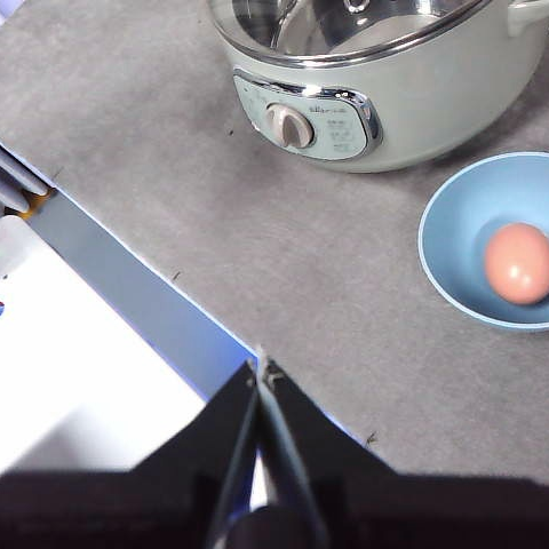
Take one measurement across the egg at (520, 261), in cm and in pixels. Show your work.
Actual size ≈ 5.3 cm
Edges: (520, 223), (520, 303)
Size in the image = 303 - 223 = 80 px
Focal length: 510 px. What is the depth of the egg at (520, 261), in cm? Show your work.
Distance = focal length * actual size / size in the image = 510 * 5.3 / 80 = 33.8 cm
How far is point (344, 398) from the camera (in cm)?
36.7
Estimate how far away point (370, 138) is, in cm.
35.7
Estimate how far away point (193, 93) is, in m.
0.554
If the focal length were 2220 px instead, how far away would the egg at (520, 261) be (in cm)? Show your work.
Distance = focal length * actual size / size in the image = 2220 * 5.3 / 80 = 147.1 cm
